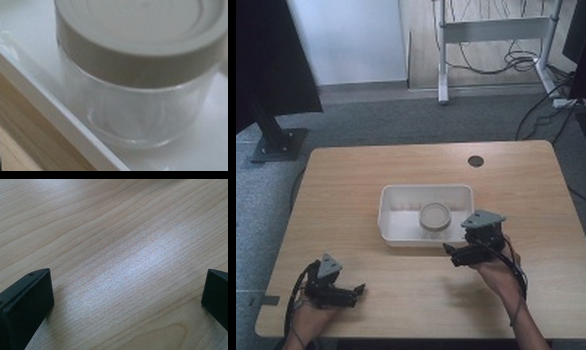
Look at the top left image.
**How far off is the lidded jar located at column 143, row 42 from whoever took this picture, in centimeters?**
13.6 centimeters

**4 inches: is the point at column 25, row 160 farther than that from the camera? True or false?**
true

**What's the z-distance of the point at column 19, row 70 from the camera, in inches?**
6.7 inches

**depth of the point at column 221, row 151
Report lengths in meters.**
0.199 meters

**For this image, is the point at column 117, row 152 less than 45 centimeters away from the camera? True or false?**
true

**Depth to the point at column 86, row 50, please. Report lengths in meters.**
0.133 meters

